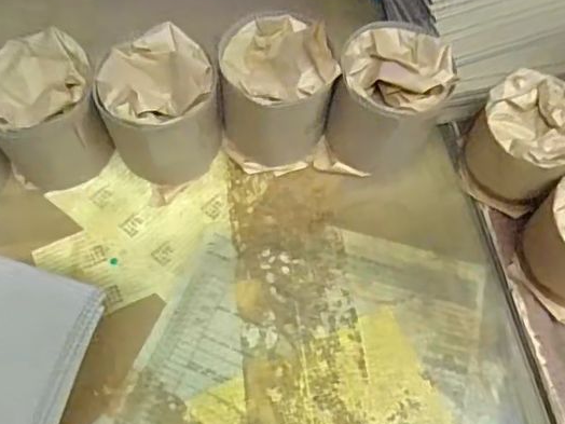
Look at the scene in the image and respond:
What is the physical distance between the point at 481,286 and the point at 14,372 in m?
0.371

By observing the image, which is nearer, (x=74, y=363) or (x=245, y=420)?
(x=74, y=363)

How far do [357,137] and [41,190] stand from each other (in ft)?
0.959

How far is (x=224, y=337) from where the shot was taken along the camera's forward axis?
19.19 inches

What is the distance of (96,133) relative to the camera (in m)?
0.508

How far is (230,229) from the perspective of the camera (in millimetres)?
529

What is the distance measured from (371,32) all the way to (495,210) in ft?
0.643

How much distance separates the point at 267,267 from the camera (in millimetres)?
514

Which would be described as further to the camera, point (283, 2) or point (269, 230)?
point (283, 2)

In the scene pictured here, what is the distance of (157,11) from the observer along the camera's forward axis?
0.656 m

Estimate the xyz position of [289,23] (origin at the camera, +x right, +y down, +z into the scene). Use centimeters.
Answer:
(0.6, -16.3, 52.0)

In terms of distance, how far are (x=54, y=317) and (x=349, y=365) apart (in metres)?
0.228

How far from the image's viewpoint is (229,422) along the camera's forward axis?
0.460 metres

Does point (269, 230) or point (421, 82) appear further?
point (269, 230)

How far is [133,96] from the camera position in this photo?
471 mm

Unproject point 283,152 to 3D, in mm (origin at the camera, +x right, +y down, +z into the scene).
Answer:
(1, -56, 569)

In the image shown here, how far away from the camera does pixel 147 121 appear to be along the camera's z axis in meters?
0.465

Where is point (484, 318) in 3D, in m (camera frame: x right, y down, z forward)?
(0.172, 0.091, 0.507)

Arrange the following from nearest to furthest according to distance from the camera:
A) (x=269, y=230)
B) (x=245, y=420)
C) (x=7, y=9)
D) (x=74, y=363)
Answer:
(x=74, y=363) < (x=245, y=420) < (x=269, y=230) < (x=7, y=9)

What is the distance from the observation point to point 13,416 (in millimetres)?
373

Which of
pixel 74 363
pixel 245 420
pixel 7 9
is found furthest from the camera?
pixel 7 9

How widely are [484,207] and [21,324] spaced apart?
1.312 ft

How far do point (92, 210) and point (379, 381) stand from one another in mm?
288
